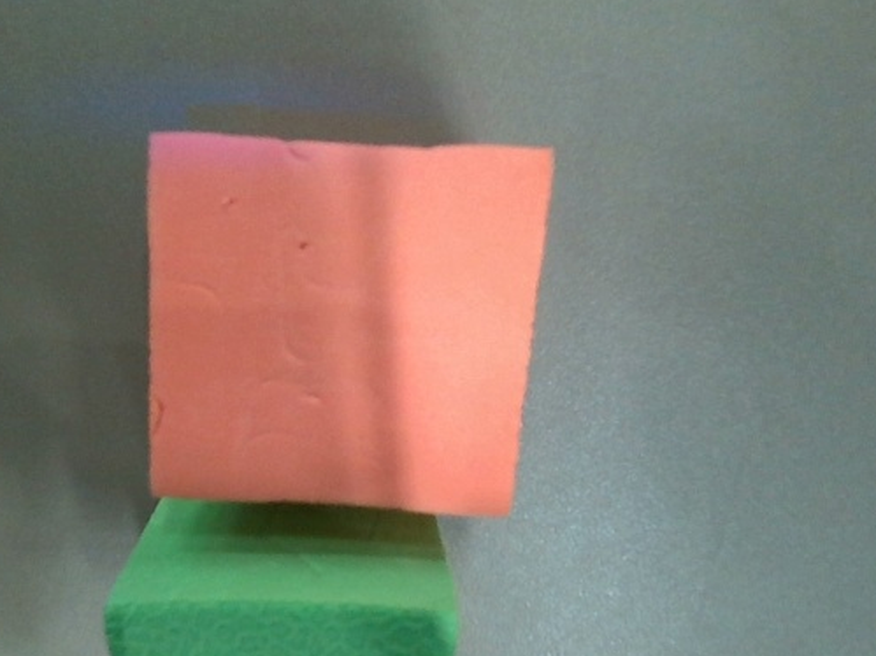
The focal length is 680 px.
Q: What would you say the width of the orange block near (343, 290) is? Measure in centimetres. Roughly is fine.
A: 6
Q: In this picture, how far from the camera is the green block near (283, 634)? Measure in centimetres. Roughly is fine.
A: 11
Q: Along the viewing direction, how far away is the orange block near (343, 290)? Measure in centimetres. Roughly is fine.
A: 11
